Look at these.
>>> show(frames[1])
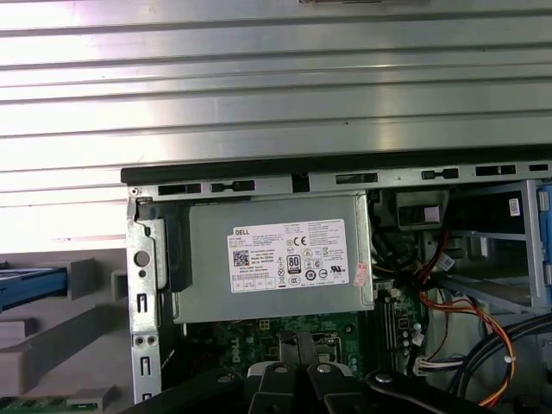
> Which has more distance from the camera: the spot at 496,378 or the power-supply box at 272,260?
the spot at 496,378
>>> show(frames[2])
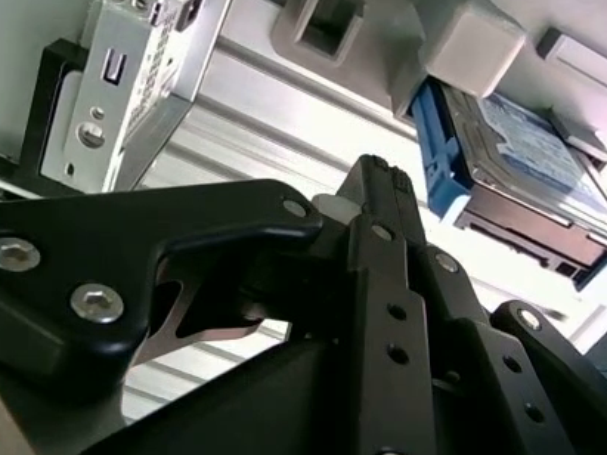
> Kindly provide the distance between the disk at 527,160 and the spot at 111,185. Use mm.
around 180 millimetres
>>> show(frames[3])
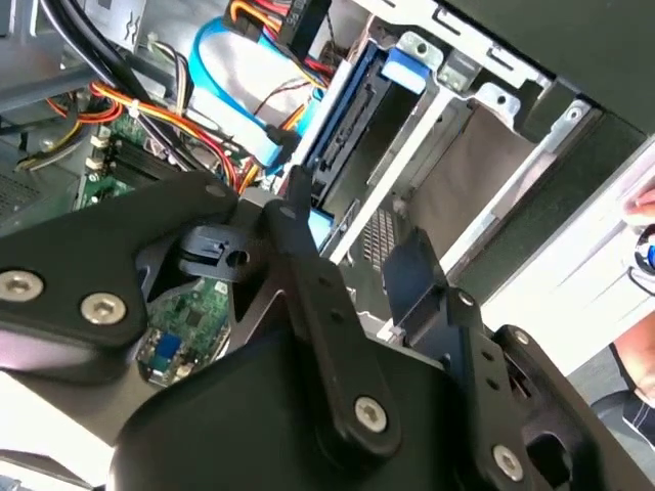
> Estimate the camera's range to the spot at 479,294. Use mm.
around 178 millimetres
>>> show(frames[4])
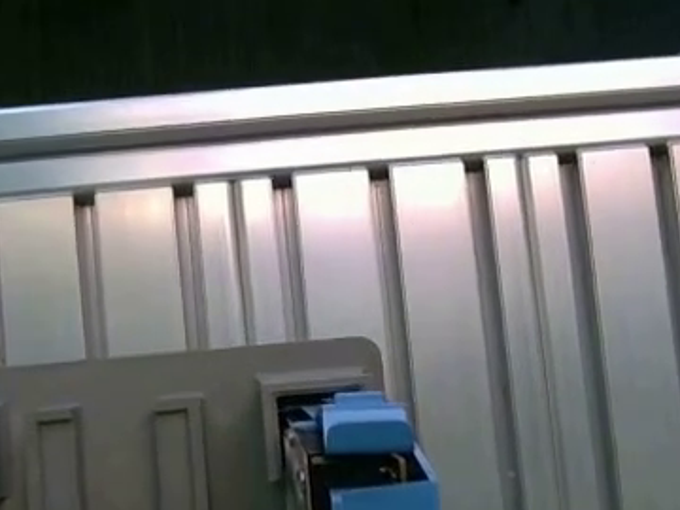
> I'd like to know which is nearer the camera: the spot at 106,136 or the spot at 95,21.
the spot at 106,136
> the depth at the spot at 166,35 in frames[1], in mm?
around 385 millimetres
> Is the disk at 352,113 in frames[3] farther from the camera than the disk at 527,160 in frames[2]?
no
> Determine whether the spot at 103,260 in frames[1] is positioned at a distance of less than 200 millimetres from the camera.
no
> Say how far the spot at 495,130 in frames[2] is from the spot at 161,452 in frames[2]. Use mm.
around 248 millimetres
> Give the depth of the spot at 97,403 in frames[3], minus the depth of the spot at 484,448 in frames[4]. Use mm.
-235 millimetres
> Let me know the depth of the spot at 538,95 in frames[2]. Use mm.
around 344 millimetres
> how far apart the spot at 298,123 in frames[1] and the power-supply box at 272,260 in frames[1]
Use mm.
around 212 millimetres
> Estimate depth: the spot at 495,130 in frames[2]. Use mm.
around 276 millimetres
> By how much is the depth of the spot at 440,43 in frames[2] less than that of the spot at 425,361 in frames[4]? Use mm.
98 millimetres
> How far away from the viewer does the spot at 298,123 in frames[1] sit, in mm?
around 387 millimetres
